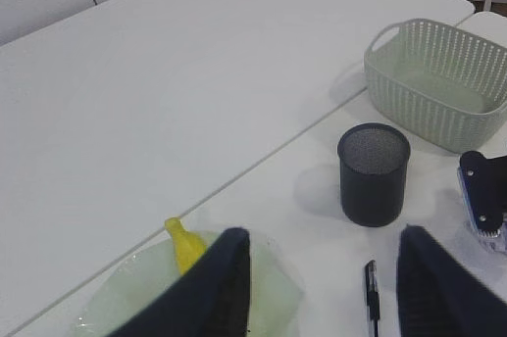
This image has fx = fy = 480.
hmm, the pen at 371,268... left of my hand or right?
Answer: right
How far away along the pointing direction is the pen at 371,268 from the gripper fingertips?
Answer: roughly 35.7 centimeters
Along the gripper frame's vertical axis, how far is the pen at 371,268 from where the gripper points?
Answer: down by 26.7 centimeters
